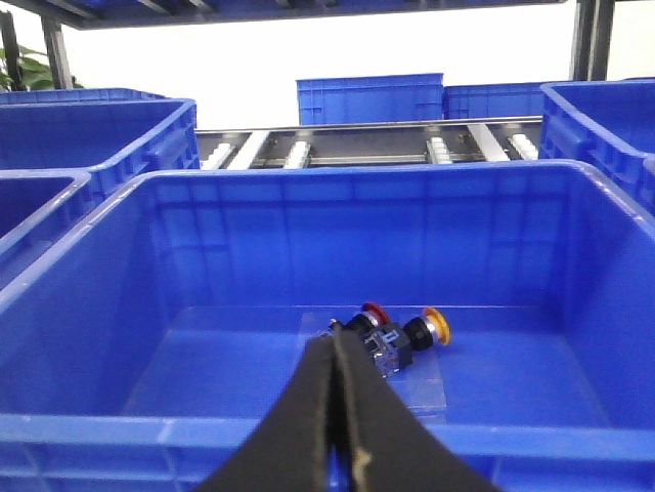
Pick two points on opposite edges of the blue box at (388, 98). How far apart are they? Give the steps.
True span ≈ 41.8 cm
Edges: (299, 102), (441, 96)
Span in the image = √((441 - 299)² + (102 - 96)²) = 142 px
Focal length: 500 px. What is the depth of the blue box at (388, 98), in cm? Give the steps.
Depth = focal length × true span / span in the image = 500 × 41.8 / 142 = 147.2 cm
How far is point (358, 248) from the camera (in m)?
0.518
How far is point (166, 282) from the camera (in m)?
0.532
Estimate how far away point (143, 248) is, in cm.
48.8
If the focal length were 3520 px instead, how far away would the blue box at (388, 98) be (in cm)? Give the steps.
Depth = focal length × true span / span in the image = 3520 × 41.8 / 142 = 1036.2 cm
